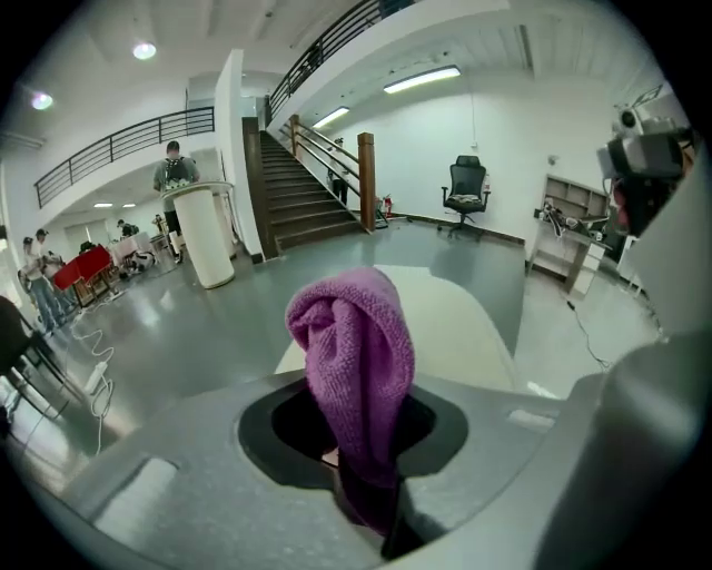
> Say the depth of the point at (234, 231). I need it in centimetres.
231 centimetres.
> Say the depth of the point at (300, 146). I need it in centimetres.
270 centimetres.
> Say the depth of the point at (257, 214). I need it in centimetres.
130 centimetres.
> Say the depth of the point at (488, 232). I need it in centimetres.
203 centimetres.
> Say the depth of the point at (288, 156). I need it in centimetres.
291 centimetres.
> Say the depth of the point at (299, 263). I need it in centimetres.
139 centimetres.
